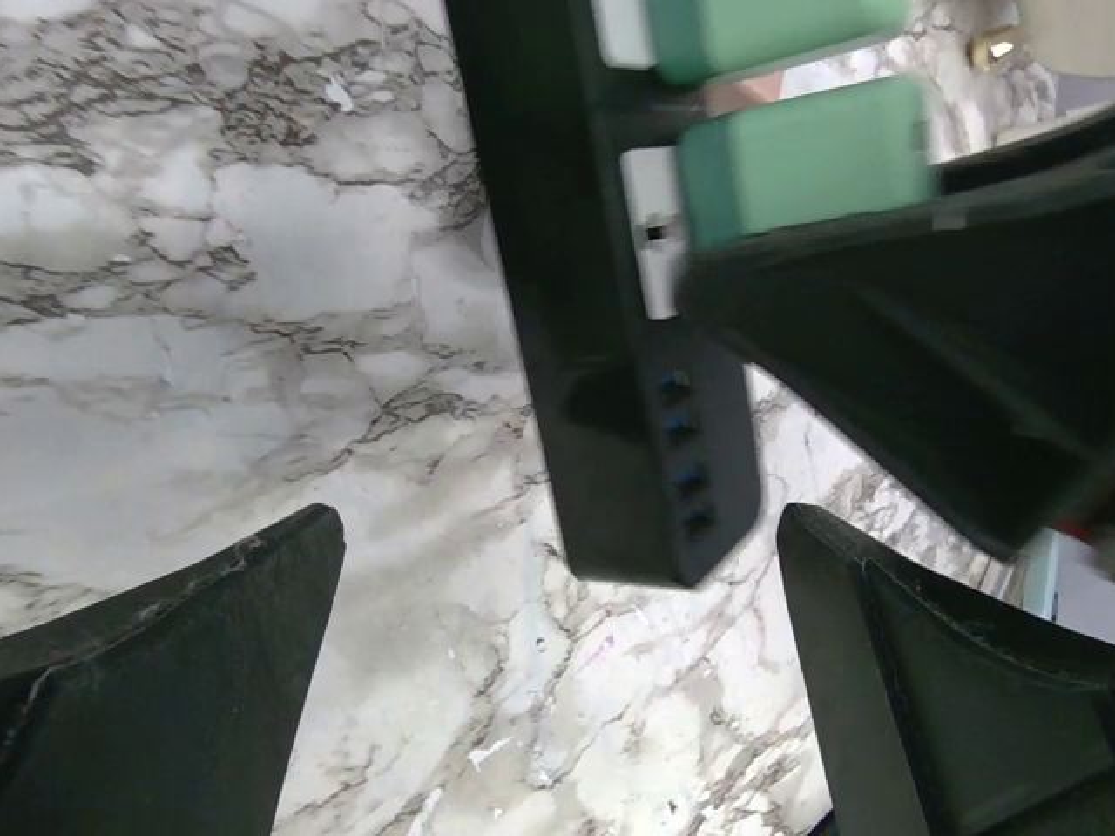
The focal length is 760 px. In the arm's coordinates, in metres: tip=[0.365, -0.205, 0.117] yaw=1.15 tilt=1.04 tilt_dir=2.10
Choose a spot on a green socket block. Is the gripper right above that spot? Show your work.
Green socket block: at (810, 157)
Where the gripper would land: (327, 468)
Offset right in the image ≈ 0.033 m
Offset up in the image ≈ 0.071 m
Image right, in the arm's axes = (cos(yaw), sin(yaw)) = (cos(1.15), sin(1.15)) = (0.408, 0.913)
Image up, in the arm's axes = (-sin(yaw), cos(yaw)) = (-0.913, 0.408)
Move = offset right × image right + offset up × image up = 0.033 × (0.408, 0.913) + 0.071 × (-0.913, 0.408) = (-0.051, 0.059) m
New position = tip + move = (0.365, -0.205) + (-0.051, 0.059) = (0.314, -0.146) m
Length of the move = √((-0.051)² + 0.059²) = 0.078 m
Lined up (within 0.02 m)? 0.078 ≥ 0.02, so no
